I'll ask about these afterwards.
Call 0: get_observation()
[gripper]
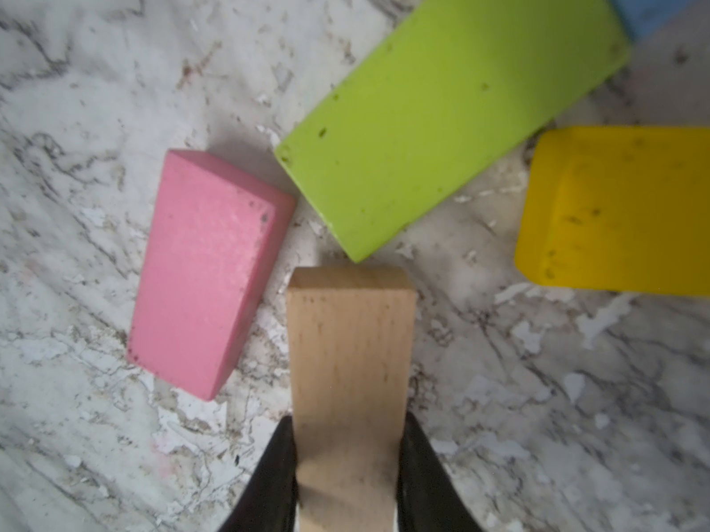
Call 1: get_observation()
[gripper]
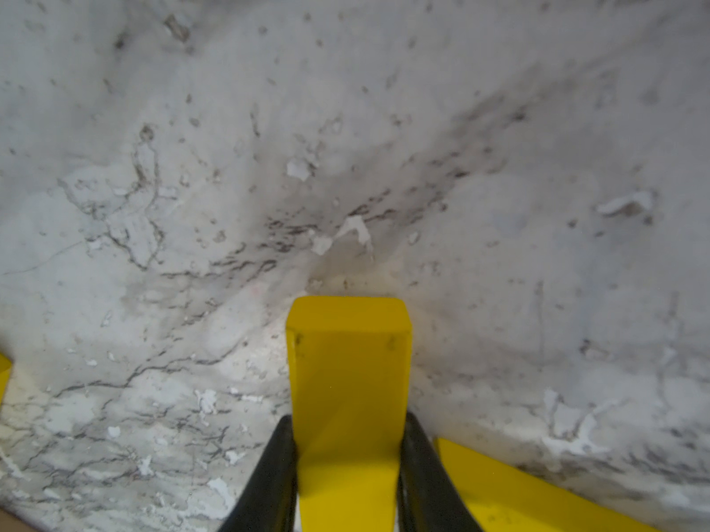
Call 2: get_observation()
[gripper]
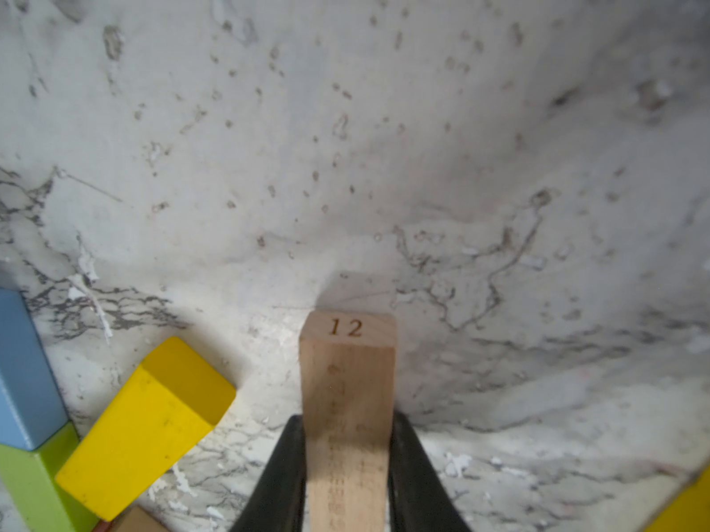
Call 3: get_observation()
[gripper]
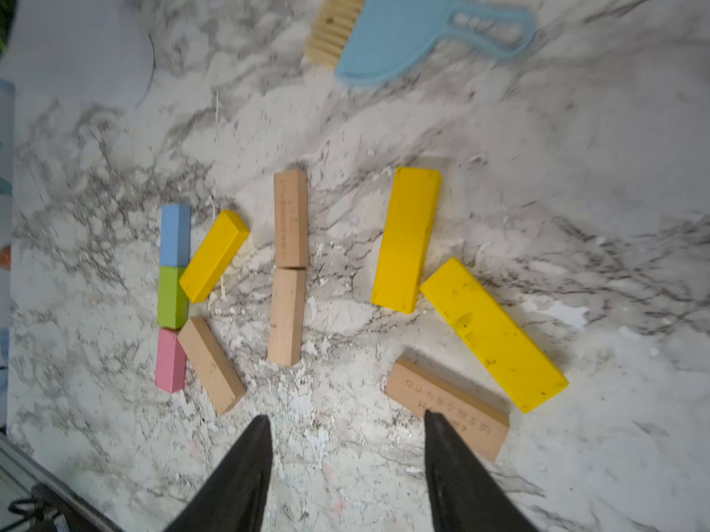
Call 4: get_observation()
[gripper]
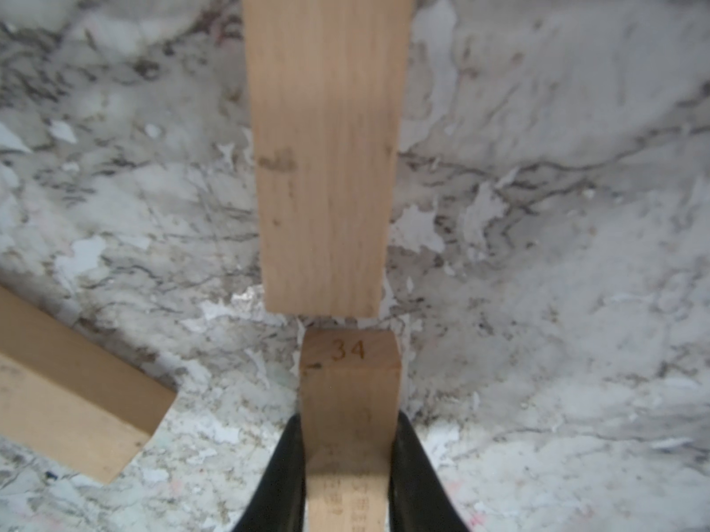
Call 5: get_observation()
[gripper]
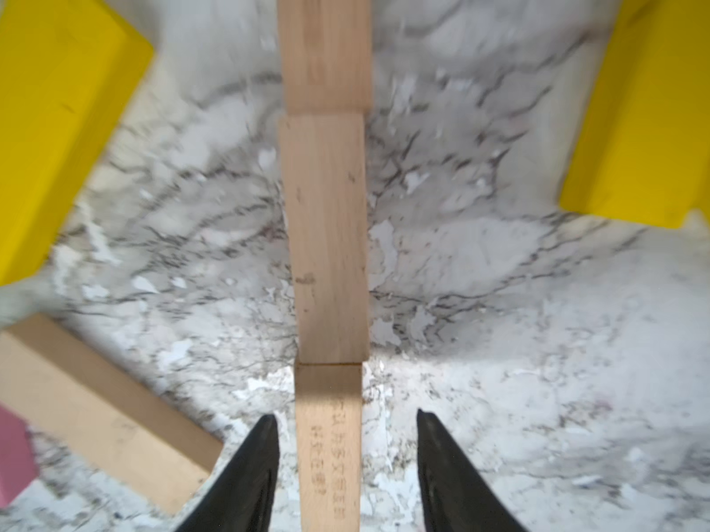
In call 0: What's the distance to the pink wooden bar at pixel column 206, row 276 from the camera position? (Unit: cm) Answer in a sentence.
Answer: Seen from the camera, the pink wooden bar at pixel column 206, row 276 lies at a depth of 7.3 centimeters.
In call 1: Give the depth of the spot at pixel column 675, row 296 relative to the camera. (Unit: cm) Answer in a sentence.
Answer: The estimated depth of the spot at pixel column 675, row 296 from the camera is 7.6 centimeters.
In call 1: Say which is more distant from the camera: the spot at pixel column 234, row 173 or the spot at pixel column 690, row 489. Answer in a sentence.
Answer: For the spot at pixel column 234, row 173 versus the spot at pixel column 690, row 489, the deeper object is the spot at pixel column 690, row 489.
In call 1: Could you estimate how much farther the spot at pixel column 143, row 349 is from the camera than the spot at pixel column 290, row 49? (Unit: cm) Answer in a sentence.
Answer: The depth gap between the spot at pixel column 290, row 49 and the farther spot at pixel column 143, row 349 is 3.4 centimeters.
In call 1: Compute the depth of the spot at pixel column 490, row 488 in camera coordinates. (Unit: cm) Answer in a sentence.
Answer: Relative to the camera, the spot at pixel column 490, row 488 sits at a depth of 9.1 centimeters.
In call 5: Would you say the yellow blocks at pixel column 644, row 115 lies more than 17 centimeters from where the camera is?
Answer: no
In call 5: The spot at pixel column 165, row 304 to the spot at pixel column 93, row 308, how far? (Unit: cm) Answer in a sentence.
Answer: The spot at pixel column 165, row 304 and the spot at pixel column 93, row 308 are 2.9 centimeters apart.
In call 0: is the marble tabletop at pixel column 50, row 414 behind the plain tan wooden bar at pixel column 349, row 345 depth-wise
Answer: yes
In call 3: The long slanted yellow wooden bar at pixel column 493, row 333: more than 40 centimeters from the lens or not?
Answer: no
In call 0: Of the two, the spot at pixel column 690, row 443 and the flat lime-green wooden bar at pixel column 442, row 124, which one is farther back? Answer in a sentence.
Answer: From the camera's viewpoint, the farther of the spot at pixel column 690, row 443 and the flat lime-green wooden bar at pixel column 442, row 124 is the spot at pixel column 690, row 443.
